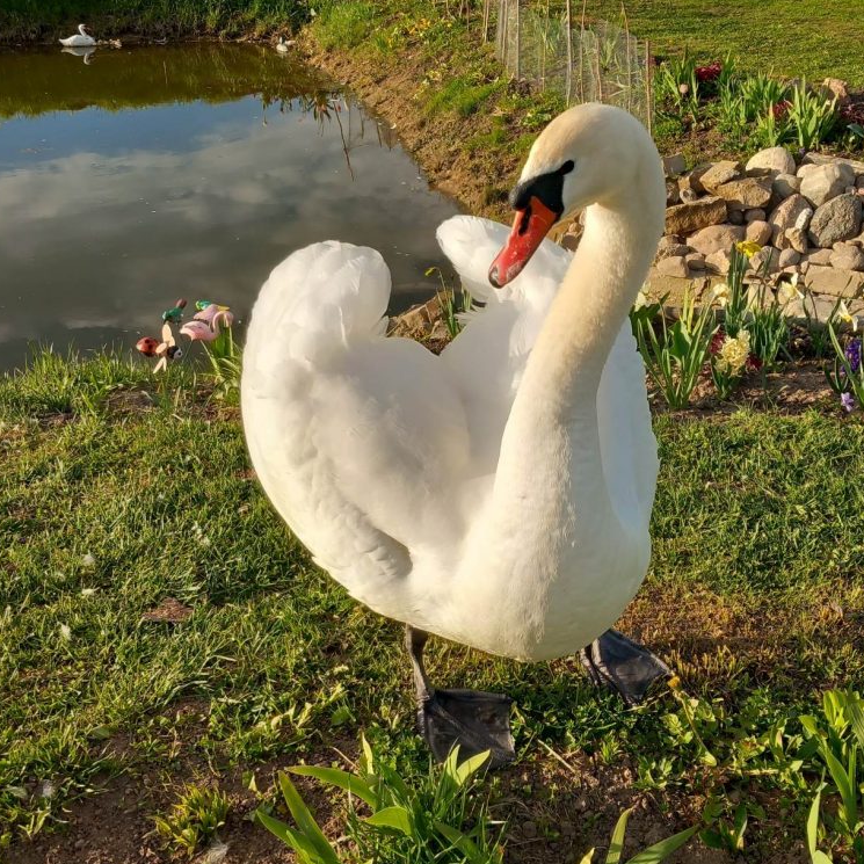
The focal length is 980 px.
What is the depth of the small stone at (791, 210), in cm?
700.0
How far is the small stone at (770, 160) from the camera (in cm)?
754.7
